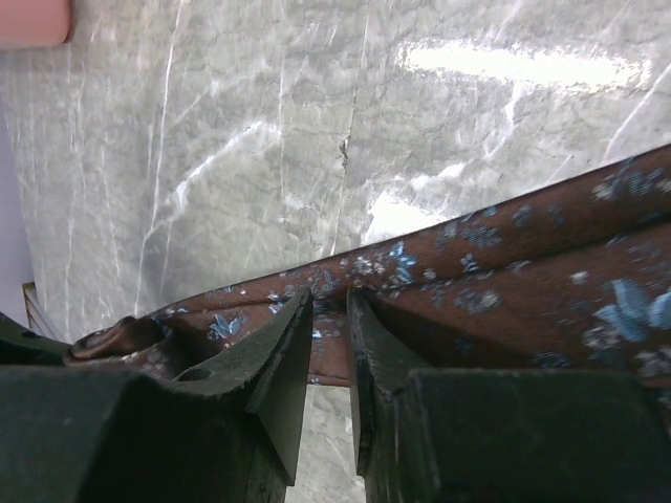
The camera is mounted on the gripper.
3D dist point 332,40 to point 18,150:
47.9 cm
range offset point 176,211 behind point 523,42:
13.5 cm
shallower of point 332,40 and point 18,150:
point 332,40
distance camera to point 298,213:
16.6 cm
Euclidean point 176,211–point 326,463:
15.6 cm
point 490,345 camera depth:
11.6 cm
